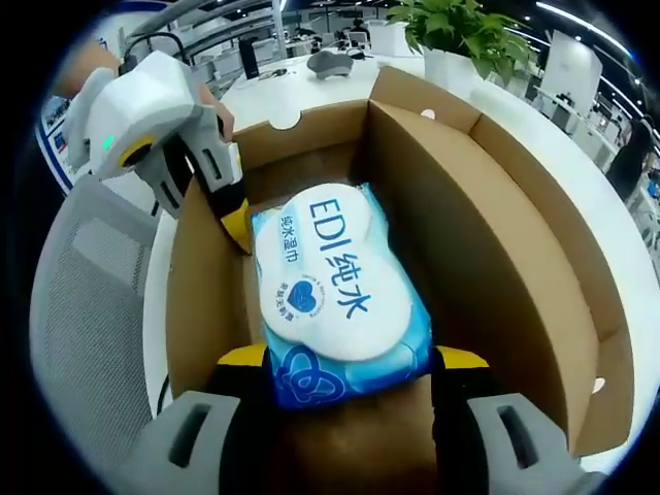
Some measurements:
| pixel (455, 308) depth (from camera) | 11.7 centimetres. |
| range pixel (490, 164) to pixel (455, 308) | 14.6 centimetres. |
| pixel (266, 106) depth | 38.9 centimetres. |
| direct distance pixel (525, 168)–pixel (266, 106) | 49.9 centimetres. |
